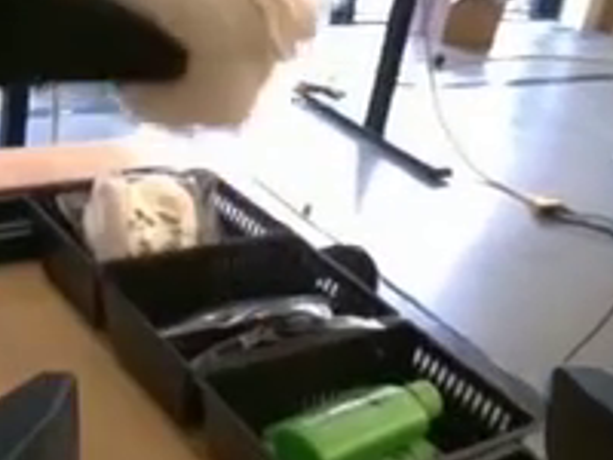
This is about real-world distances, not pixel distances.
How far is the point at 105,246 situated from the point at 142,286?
4.0 cm

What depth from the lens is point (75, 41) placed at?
0.29m

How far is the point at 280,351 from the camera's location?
0.54 m

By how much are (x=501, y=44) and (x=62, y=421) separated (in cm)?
521.3

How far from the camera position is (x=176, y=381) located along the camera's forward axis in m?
0.54

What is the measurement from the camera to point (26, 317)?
62.1 cm

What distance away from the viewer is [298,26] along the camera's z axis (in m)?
0.29

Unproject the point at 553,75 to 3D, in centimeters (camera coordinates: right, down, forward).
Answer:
(114.3, -72.4, 476.0)

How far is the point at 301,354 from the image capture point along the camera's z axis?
546 millimetres

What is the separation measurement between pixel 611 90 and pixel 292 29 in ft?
15.40

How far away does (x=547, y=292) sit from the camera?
8.910 ft

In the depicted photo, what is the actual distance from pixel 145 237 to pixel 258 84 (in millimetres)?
346

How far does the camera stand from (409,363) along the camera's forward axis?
23.23 inches

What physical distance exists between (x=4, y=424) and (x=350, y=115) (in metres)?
3.65

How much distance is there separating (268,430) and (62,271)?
20.4 cm

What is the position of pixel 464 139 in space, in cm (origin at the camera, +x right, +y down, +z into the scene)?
(56.6, -32.8, 368.7)

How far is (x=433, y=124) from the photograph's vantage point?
3.77 meters

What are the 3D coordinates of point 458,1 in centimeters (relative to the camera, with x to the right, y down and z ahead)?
(69.1, -105.7, 468.3)
